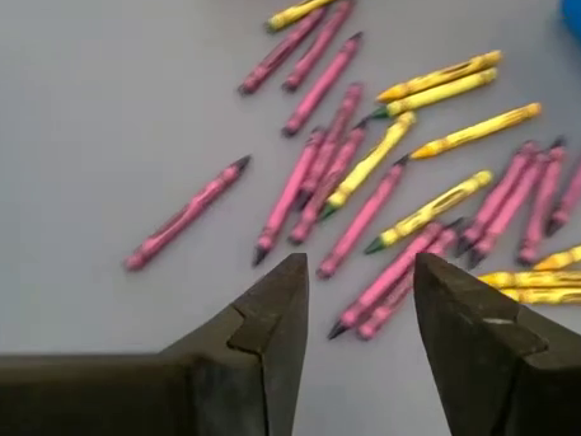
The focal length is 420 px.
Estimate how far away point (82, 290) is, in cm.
22.5
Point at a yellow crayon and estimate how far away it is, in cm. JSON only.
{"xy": [510, 118], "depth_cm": 26.7}
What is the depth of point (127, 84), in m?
0.264
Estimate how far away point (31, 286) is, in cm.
22.5
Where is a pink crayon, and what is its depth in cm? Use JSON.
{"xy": [221, 182], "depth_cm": 24.2}
